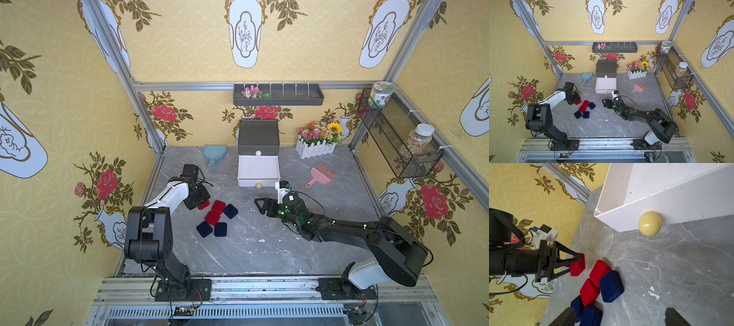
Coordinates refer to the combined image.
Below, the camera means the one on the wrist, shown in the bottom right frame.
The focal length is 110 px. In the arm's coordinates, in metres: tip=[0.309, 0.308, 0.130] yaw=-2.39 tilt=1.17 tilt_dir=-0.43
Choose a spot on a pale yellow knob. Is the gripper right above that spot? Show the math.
Pale yellow knob: pixel (650, 223)
Where the gripper would land: (672, 318)
Error right in the image: about 0.036 m (measured in the arm's xy plane; from this camera angle, the point appears left of the landing spot)
Error up in the image: about 0.085 m
Image right, in the arm's axes = (cos(yaw), sin(yaw)) = (cos(-2.39), sin(-2.39)) = (-0.731, -0.683)
Image up, in the arm's axes = (-sin(yaw), cos(yaw)) = (0.683, -0.731)
Move = error right * image right + error up * image up = 0.036 * (-0.731, -0.683) + 0.085 * (0.683, -0.731) = (0.032, -0.087) m
Goal = tip + move = (0.309, 0.308) + (0.032, -0.087) = (0.341, 0.221) m
Length of the move = sqrt(0.032^2 + (-0.087)^2) = 0.093 m
Lined up (within 0.02 m)? 0.093 >= 0.02, so no
